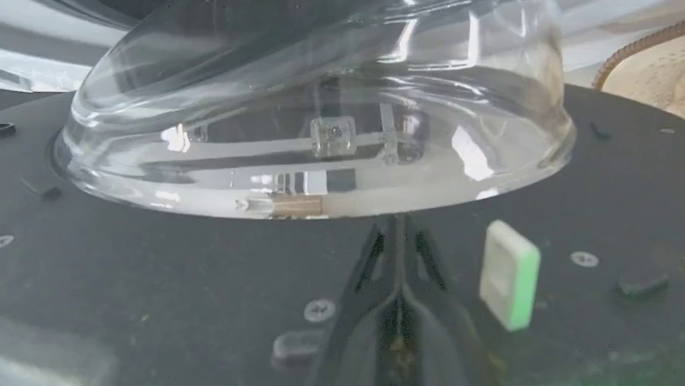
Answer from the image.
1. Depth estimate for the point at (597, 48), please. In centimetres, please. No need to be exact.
around 43 centimetres
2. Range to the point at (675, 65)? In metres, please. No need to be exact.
around 0.39 metres
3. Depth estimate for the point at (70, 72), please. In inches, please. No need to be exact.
around 15 inches
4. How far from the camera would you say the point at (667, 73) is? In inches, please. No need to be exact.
around 16 inches
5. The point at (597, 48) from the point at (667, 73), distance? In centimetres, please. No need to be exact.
around 7 centimetres
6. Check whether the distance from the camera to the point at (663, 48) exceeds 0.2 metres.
yes
